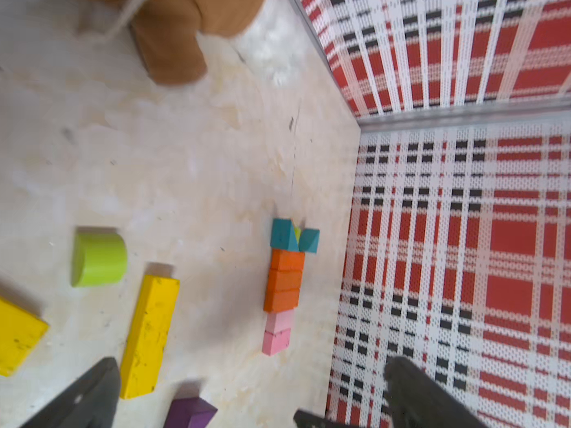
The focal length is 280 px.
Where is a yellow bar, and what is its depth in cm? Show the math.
Position in the image: (140, 365)
Endpoints: (129, 334), (166, 342)
Size in pixels = √((166 - 129)² + (342 - 334)²) = 38 px
Physical size ≈ 3.1 cm
Depth = focal length · physical size / size in pixels = 280 · 3.1 / 38 = 22.8 cm
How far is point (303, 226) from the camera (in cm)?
48.8
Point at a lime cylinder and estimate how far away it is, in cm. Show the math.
Position in the image: (99, 263)
Endpoints: (99, 232), (99, 284)
Size in pixels = 284 - 232 = 52 px
Physical size ≈ 3.4 cm
Depth = focal length · physical size / size in pixels = 280 · 3.4 / 52 = 18.3 cm
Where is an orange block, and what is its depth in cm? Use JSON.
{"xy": [287, 261], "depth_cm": 41.5}
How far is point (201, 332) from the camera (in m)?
0.294
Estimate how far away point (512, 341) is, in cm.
55.0
